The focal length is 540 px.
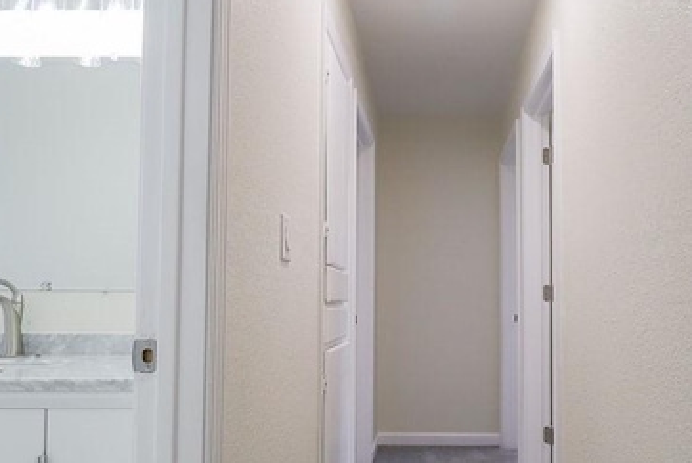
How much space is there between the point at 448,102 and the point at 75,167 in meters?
2.45

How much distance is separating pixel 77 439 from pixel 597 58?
5.67 ft

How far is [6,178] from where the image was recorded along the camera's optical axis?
2.11 m

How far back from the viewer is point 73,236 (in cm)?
205

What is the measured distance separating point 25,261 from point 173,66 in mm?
1327

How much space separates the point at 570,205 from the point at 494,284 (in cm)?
207

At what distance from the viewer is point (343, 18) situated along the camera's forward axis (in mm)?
2535

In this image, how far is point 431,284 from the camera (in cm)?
389

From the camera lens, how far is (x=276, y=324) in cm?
140

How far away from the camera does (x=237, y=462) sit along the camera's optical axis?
1.10m

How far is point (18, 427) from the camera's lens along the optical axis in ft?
4.69

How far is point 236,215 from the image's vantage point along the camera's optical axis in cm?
114

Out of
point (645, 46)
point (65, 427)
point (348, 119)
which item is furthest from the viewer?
point (348, 119)

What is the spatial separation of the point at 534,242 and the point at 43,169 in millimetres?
2130

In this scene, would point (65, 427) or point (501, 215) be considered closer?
point (65, 427)

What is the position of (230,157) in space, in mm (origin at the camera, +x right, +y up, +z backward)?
(-210, 134, -1114)

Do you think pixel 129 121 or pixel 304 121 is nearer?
pixel 304 121

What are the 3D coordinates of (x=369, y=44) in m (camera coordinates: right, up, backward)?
(0.16, 1.00, -3.11)

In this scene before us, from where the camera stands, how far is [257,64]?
4.29ft

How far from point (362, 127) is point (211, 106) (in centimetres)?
223

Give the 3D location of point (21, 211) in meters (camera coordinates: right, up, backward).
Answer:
(-1.08, 0.05, -2.09)

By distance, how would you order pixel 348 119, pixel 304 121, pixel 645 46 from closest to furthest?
1. pixel 645 46
2. pixel 304 121
3. pixel 348 119

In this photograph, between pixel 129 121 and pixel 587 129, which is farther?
pixel 129 121
